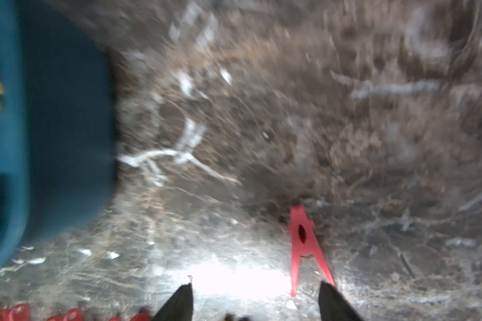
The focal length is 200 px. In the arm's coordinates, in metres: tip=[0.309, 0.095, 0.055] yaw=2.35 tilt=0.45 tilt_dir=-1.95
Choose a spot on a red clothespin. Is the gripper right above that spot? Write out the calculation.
Red clothespin: at (303, 238)
Going straight down, the gripper lands at: (266, 251)
Offset right in the image ~ 0.025 m
Offset up in the image ~ 0.014 m
Image right, in the arm's axes = (cos(yaw), sin(yaw)) = (cos(2.35), sin(2.35)) = (-0.703, 0.711)
Image up, in the arm's axes = (-sin(yaw), cos(yaw)) = (-0.711, -0.703)
Move = offset right * image right + offset up * image up = 0.025 * (-0.703, 0.711) + 0.014 * (-0.711, -0.703) = (-0.028, 0.008) m
New position = tip + move = (0.309, 0.095) + (-0.028, 0.008) = (0.281, 0.103) m
Distance to move = sqrt((-0.028)**2 + 0.008**2) = 0.029 m
Lined up (within 0.02 m)? 0.029 >= 0.02, so no
